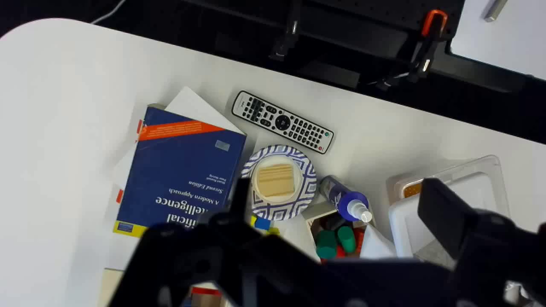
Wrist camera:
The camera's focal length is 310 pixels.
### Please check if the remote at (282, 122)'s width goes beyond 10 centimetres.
Nope.

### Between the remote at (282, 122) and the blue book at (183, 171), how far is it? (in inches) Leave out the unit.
8.1

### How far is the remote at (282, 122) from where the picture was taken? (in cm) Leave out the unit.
60.6

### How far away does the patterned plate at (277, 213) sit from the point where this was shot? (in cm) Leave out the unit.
62.7

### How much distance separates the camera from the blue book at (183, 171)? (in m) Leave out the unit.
0.568

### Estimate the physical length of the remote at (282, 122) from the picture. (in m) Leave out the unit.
0.206

